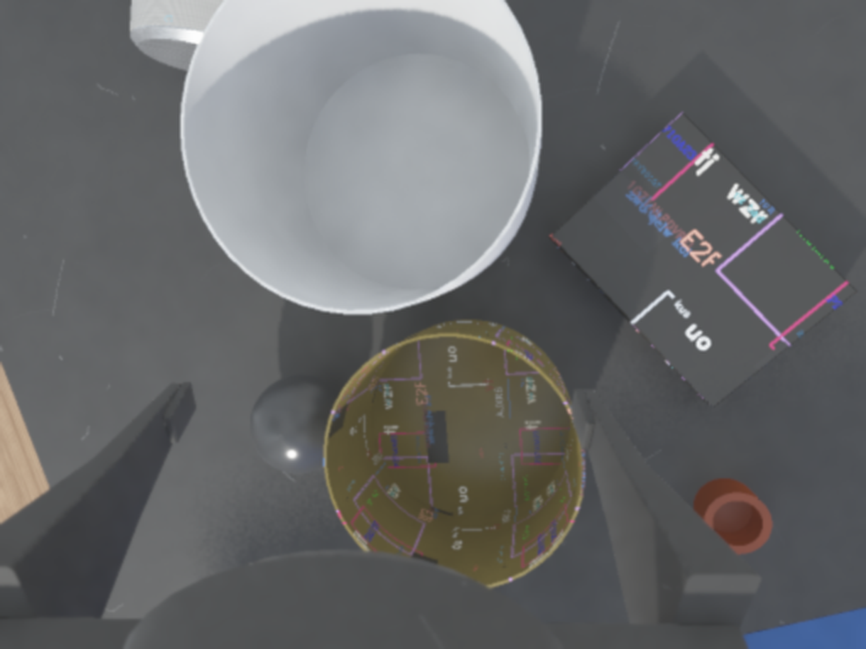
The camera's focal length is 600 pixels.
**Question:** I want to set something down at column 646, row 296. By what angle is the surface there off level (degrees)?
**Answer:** 0 deg

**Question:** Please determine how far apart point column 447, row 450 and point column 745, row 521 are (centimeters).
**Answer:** 17.0 centimeters

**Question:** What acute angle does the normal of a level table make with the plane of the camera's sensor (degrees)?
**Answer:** 79 deg

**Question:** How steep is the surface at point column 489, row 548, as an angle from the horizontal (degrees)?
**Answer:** 89 deg

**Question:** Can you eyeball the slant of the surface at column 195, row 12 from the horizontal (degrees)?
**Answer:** 22 deg

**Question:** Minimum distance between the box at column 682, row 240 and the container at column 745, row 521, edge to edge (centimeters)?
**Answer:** 4.6 centimeters

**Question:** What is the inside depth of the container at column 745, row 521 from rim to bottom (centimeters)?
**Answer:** 1.7 centimeters

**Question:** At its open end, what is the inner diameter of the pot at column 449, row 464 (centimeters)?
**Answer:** 12.0 centimeters

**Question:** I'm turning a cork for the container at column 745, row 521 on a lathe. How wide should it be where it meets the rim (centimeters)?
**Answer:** 2.5 centimeters

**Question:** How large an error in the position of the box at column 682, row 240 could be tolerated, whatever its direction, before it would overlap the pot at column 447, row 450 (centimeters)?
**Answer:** 4.6 centimeters

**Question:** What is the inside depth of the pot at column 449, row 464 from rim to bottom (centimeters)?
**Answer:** 8.1 centimeters

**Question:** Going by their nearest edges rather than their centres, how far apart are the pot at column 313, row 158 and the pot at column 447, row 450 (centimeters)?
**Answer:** 1.6 centimeters

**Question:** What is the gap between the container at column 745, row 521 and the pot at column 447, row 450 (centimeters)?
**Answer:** 7.5 centimeters

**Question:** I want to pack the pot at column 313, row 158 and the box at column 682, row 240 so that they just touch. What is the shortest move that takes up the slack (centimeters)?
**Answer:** 1.7 centimeters

